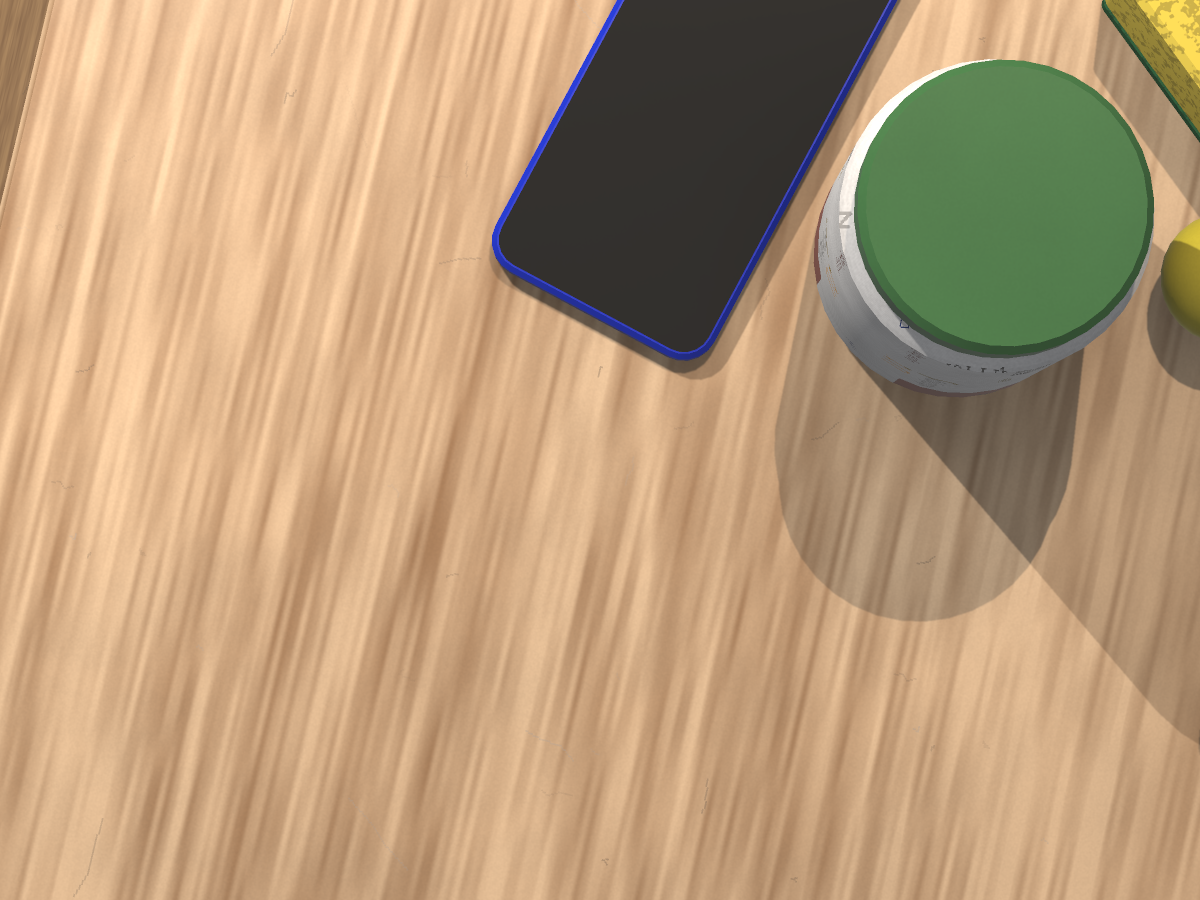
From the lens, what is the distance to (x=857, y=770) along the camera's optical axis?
0.902 meters

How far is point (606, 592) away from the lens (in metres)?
0.905

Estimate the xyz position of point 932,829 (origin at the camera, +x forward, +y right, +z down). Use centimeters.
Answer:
(90.1, 9.4, 10.8)

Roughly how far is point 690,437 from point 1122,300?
0.150 meters

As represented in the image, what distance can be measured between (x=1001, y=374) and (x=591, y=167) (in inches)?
5.94

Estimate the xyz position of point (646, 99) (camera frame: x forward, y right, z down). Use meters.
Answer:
(0.903, 0.013, -0.100)

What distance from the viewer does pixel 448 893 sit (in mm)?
900

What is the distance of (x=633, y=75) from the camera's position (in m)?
0.904

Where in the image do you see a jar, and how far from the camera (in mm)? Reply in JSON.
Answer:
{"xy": [984, 228], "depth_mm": 790}

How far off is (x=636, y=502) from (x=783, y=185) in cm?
9.9

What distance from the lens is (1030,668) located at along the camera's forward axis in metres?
0.904

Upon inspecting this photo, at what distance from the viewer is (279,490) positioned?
2.972 ft

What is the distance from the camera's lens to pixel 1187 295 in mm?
879

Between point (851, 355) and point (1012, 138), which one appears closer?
point (1012, 138)

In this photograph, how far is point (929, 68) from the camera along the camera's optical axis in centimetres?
91.2

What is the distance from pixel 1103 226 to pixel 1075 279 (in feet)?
0.049

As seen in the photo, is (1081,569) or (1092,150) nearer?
(1092,150)
